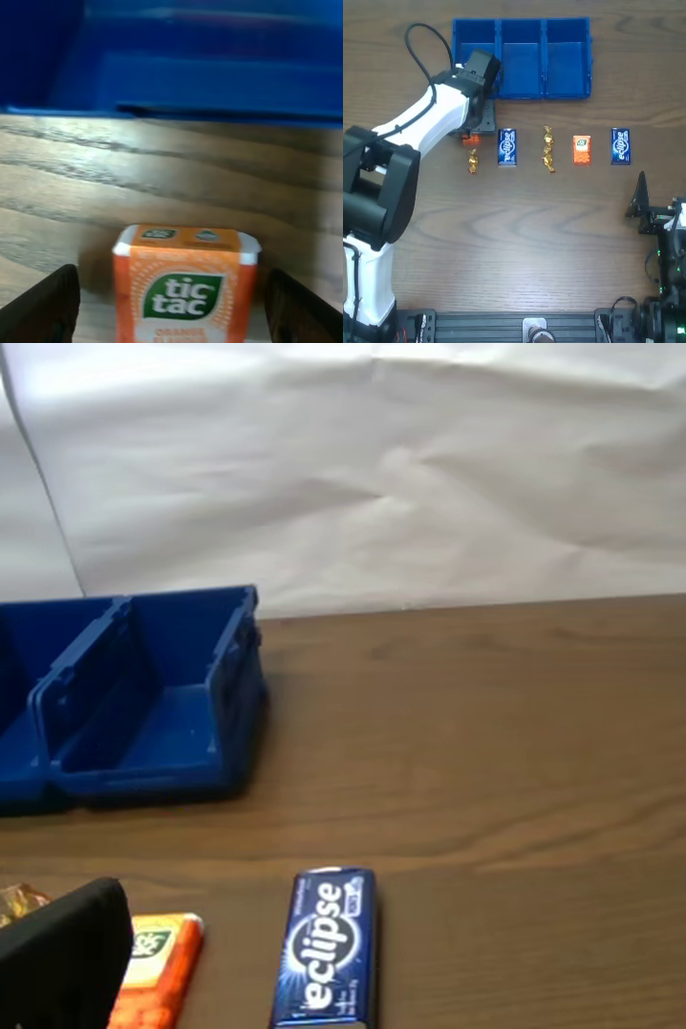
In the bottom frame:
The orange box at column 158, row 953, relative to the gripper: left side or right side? Left
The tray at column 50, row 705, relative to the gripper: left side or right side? Left
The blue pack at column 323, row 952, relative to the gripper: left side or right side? Left
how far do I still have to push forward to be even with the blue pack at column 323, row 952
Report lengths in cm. About 10.2 cm
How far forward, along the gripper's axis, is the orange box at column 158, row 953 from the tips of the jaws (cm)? About 10.8 cm
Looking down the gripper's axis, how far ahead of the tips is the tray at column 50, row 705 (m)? About 0.230 m
